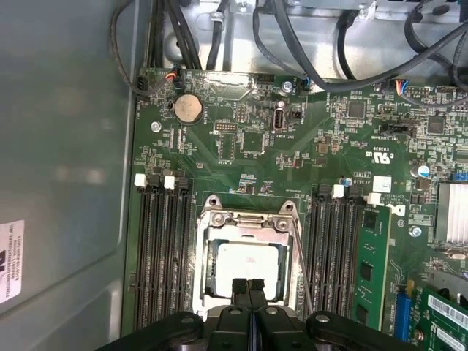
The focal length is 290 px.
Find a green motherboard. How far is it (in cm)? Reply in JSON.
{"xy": [360, 160], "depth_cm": 21.1}
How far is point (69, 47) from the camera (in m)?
0.136
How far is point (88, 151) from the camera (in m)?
0.159
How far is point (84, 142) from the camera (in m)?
0.155
